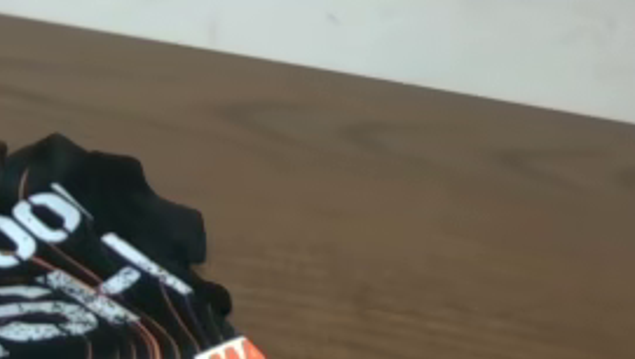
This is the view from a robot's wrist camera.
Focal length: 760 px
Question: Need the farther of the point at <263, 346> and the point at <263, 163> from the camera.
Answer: the point at <263, 163>

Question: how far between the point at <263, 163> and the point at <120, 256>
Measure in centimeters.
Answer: roughly 15 centimetres

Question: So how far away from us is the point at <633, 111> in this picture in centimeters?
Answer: roughly 61 centimetres

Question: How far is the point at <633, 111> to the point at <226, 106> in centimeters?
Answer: roughly 34 centimetres

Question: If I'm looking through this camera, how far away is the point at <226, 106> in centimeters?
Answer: roughly 53 centimetres

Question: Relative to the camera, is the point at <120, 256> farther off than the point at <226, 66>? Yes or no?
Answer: no

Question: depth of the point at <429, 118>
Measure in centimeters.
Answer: roughly 57 centimetres

